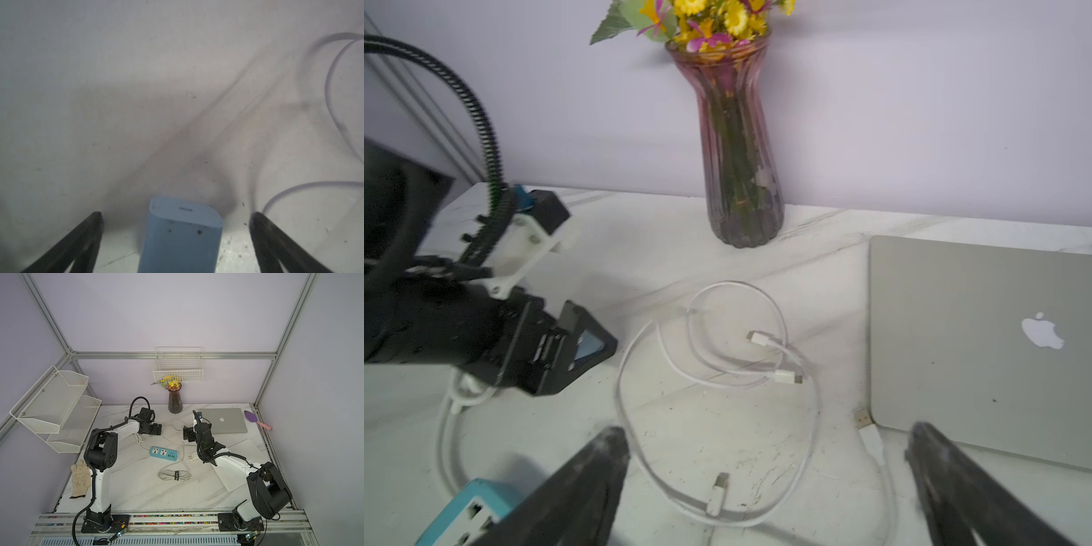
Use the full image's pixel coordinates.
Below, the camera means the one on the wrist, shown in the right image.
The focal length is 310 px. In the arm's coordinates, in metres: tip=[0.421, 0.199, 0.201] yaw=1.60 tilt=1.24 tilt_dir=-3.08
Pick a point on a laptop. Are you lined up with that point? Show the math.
Laptop: at (1018, 350)
Where the gripper would land if lowered vertically: (787, 531)
Offset right in the picture ≈ 0.221 m
Offset up in the picture ≈ 0.123 m
Picture right, in the arm's axes = (cos(yaw), sin(yaw)) = (cos(1.60), sin(1.60)) = (-0.029, 1.000)
Picture up, in the arm's axes = (-sin(yaw), cos(yaw)) = (-1.000, -0.029)
Move = offset right * picture right + offset up * picture up = 0.221 * (-0.029, 1.000) + 0.123 * (-1.000, -0.029) = (-0.129, 0.217) m
New position = tip + move = (0.421, 0.199) + (-0.129, 0.217) = (0.292, 0.416) m
Distance to move = sqrt((-0.129)^2 + 0.217^2) = 0.252 m
Lined up (within 0.02 m)? 0.252 >= 0.02, so no
